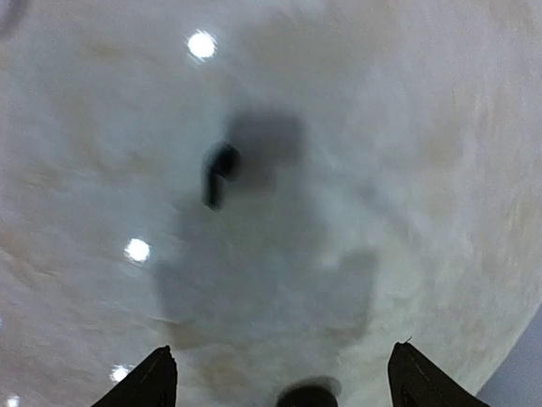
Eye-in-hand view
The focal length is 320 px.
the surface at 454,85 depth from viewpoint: 15.2 centimetres
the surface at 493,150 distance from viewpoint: 16.9 centimetres
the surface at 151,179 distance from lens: 15.0 centimetres
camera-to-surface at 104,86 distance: 13.2 centimetres
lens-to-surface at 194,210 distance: 15.8 centimetres
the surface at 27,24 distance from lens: 11.3 centimetres
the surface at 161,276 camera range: 16.9 centimetres
